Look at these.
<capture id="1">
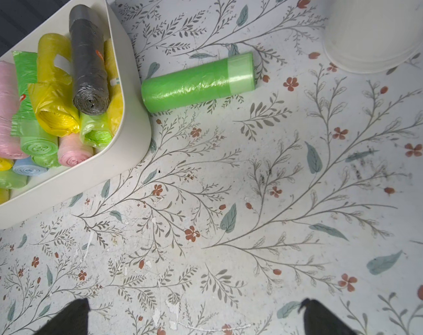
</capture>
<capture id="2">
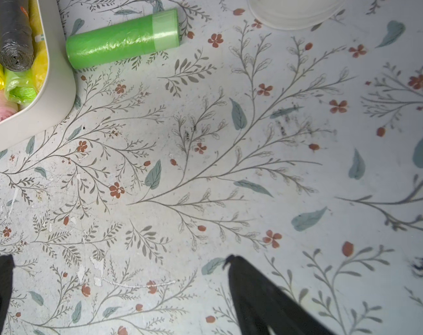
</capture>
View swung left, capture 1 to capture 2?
No
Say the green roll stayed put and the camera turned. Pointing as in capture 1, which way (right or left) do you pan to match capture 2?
Right
